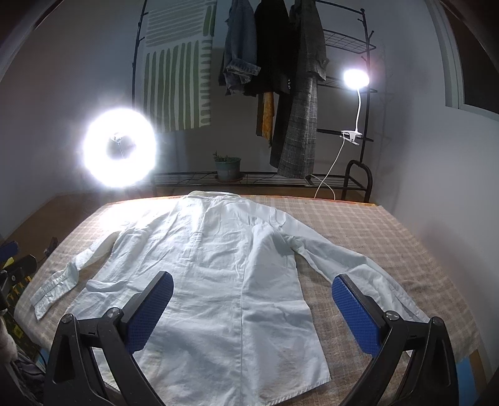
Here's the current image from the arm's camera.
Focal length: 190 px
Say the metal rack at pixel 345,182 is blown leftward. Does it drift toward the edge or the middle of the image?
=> The middle
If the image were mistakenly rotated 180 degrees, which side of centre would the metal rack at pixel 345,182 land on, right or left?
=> Left
